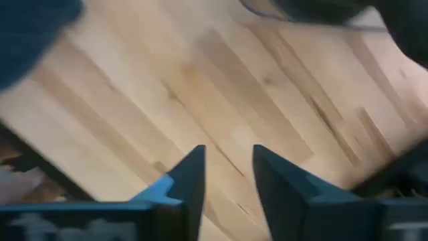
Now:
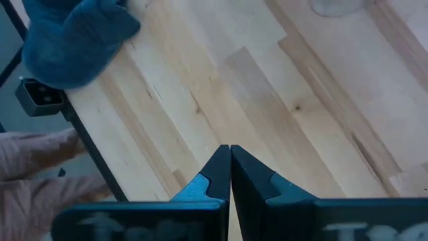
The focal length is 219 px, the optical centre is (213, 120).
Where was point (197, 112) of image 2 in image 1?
[171, 98]
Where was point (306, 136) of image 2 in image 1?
[276, 105]
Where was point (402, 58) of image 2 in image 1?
[340, 32]
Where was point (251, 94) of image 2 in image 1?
[225, 73]
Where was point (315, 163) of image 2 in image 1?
[284, 126]
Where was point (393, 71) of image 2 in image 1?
[335, 43]
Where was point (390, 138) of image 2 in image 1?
[335, 96]
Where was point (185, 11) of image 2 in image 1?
out of view
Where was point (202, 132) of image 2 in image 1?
[180, 117]
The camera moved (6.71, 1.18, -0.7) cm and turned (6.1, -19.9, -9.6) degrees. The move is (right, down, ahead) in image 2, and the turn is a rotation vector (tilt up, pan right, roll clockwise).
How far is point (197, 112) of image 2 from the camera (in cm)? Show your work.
Match in image 1: (171, 98)
Lens distortion: small
Corrected for the turn = (171, 98) rotated by (-6.1, 19.9, 9.6) degrees = (250, 121)
Parallax in x = 250 - 197 = 53 px
Pixels from centre = 250 - 213 = 37 px
Depth = (focal length * move right - pixels from centre * move ahead) / parallax = (219 * 6.71 - 37 * (-0.7)) / 53 = (1469.49 - (-25.9)) / 53 = 1495.39 / 53 = 28.2 cm
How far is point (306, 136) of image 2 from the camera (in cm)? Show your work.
Match in image 1: (276, 105)
Lens distortion: small
Corrected for the turn = (276, 105) rotated by (-6.1, 19.9, 9.6) degrees = (372, 148)
Parallax in x = 372 - 306 = 66 px
Pixels from centre = 372 - 213 = 159 px
Depth = (focal length * move right - pixels from centre * move ahead) / parallax = (219 * 6.71 - 159 * (-0.7)) / 66 = (1469.49 - (-111.3)) / 66 = 1580.79 / 66 = 24.0 cm
